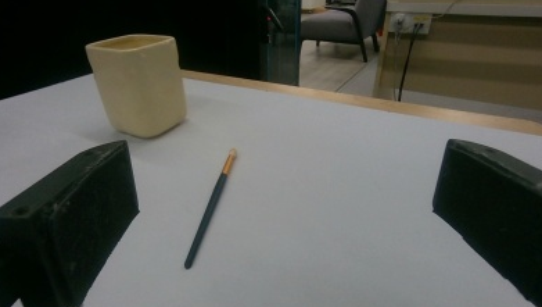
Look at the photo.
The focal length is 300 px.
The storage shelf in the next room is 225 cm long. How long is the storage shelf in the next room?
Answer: The storage shelf is 225 cm long.
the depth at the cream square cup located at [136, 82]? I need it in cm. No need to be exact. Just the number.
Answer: 34
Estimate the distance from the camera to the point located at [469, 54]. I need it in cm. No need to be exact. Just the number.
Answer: 134
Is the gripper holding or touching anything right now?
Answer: No, its jaws are open and there is nothing between them in its grasp.
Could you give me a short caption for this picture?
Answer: A slim dark brush and a cream cup sit on a white table in front of an open gripper.
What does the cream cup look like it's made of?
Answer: It looks like it's made of glazed ceramic.
